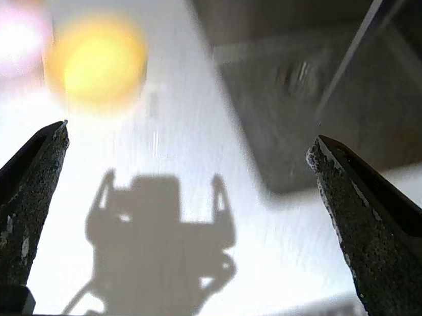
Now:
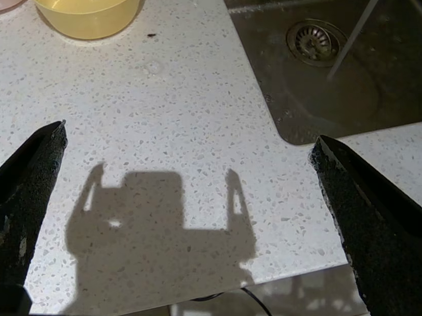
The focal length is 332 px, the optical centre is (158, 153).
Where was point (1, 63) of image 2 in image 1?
[24, 124]
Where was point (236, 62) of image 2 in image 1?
[226, 121]
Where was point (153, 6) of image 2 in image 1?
[153, 69]
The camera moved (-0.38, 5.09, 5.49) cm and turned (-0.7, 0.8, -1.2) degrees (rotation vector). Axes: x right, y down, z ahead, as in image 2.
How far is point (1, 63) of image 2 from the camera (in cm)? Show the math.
Same point in image 1: (24, 124)
Lens distortion: small
Corrected for the turn = (24, 124) rotated by (0.7, -0.8, 1.2) degrees = (19, 117)
Parallax in y = 117 − 63 = 54 px
Pixels from centre = 117 − 153 = -36 px
Depth = (focal length × move down − pixels from centre × move ahead) / parallax = (332 × 5.09 − (-36) × 5.49) / 54 = (1689.88 − (-197.64)) / 54 = 1887.52 / 54 = 35.0 cm
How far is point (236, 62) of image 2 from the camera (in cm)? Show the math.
Same point in image 1: (226, 121)
Lens distortion: small
Corrected for the turn = (226, 121) rotated by (0.7, -0.8, 1.2) degrees = (222, 118)
Parallax in y = 118 − 62 = 56 px
Pixels from centre = 118 − 153 = -35 px
Depth = (focal length × move down − pixels from centre × move ahead) / parallax = (332 × 5.09 − (-35) × 5.49) / 56 = (1689.88 − (-192.15)) / 56 = 1882.03 / 56 = 33.6 cm
